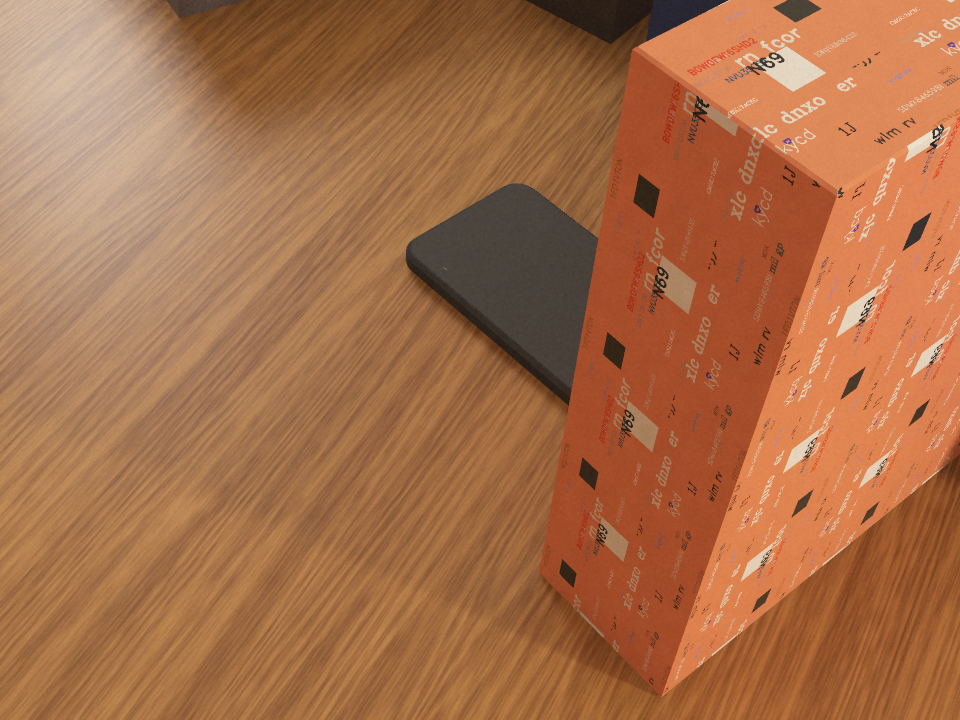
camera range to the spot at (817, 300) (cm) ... 31
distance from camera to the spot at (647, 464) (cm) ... 38
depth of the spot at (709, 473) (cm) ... 36
